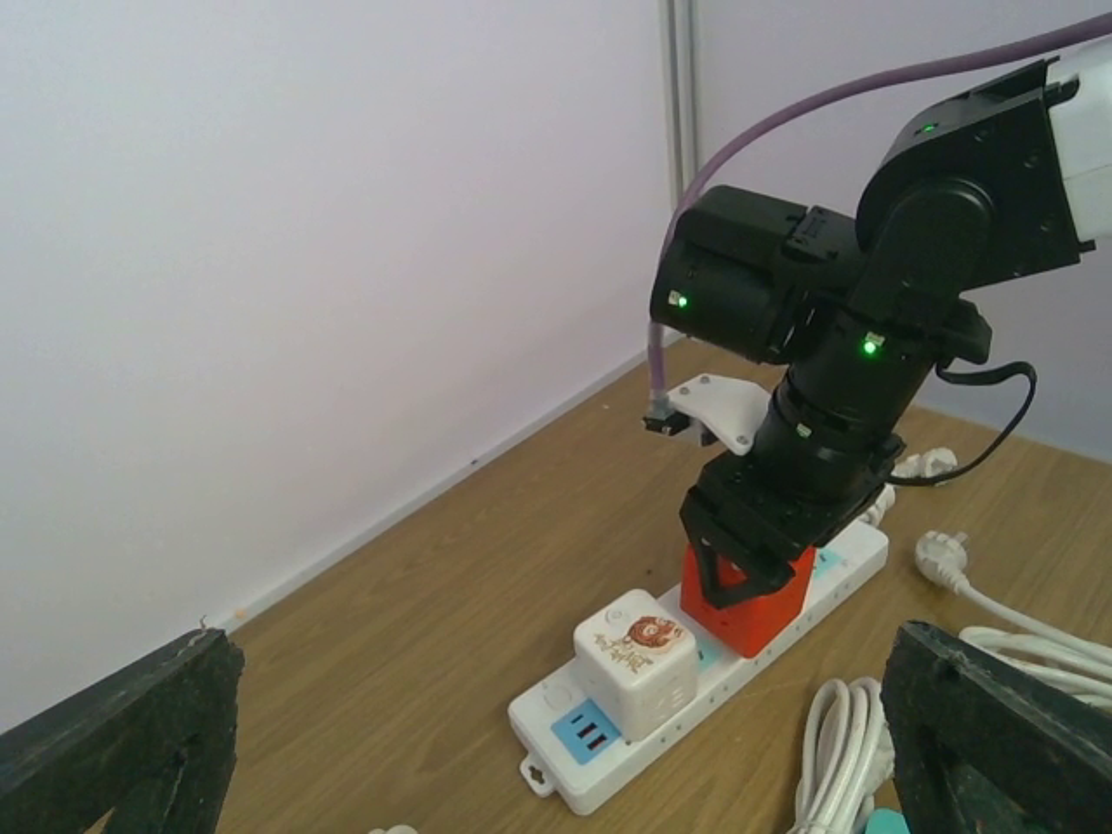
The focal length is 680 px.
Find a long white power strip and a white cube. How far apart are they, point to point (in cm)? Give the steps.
Long white power strip: at (593, 768), depth ≈ 39.7 cm
White cube: at (635, 655), depth ≈ 38.7 cm
Offset across the image ≈ 7.4 cm
Depth offset = 39.7 - 38.7 = 1.0 cm
Distance = √(offset across the image² + depth offset²) = √(7.4² + 1.0²) = 7.5 cm
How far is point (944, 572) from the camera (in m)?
0.477
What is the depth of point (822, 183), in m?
0.707
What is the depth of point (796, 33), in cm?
65.9
